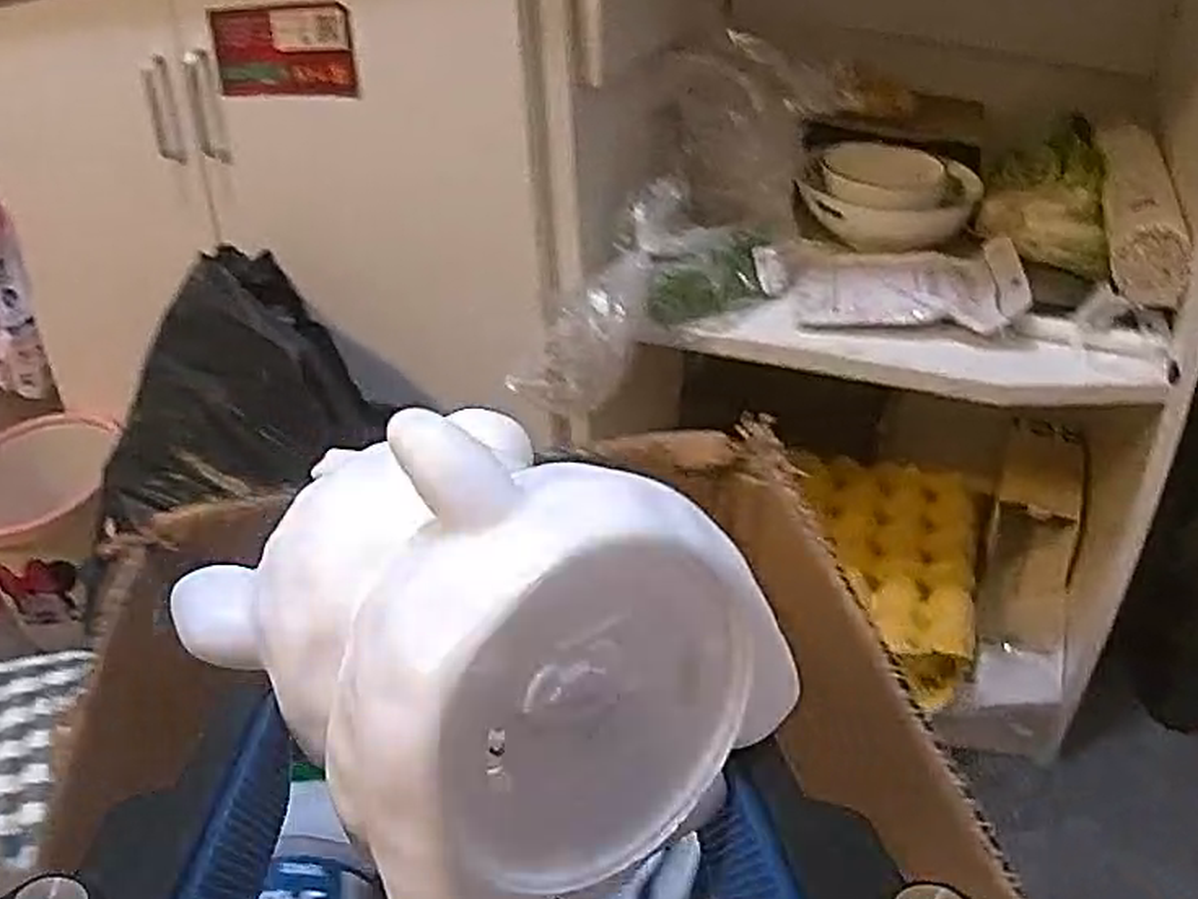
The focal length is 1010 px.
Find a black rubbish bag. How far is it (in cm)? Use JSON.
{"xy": [243, 398], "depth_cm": 83.5}
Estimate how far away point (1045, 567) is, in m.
0.940
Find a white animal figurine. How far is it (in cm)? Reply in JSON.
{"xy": [523, 663], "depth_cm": 9.0}
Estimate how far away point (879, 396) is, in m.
1.077
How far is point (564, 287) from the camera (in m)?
0.784
